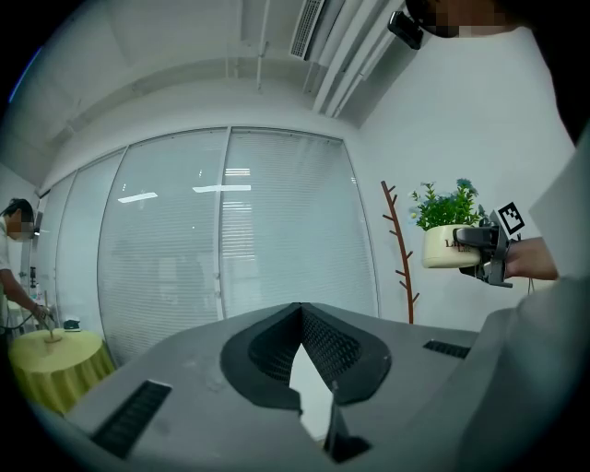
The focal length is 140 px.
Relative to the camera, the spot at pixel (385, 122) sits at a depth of 89.1 cm.
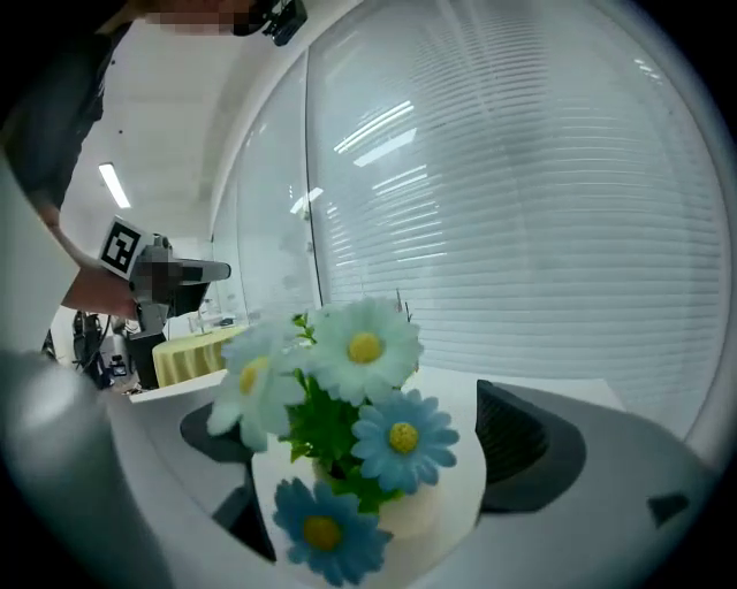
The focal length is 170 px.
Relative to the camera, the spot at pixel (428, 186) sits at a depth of 30.0 cm.
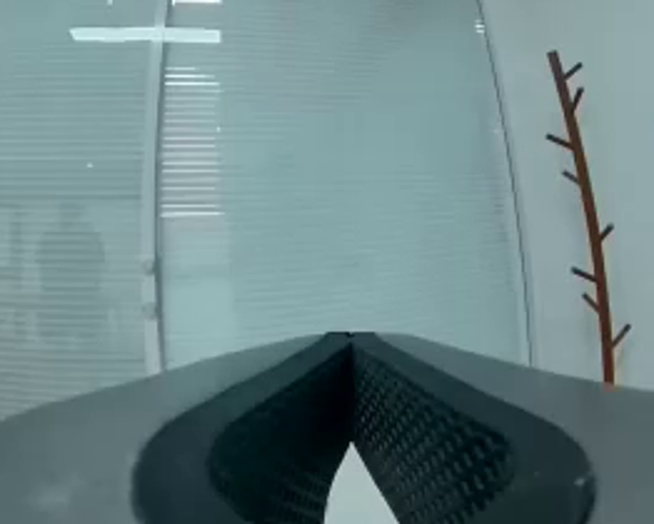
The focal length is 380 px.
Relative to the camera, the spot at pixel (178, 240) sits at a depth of 87.9 cm.
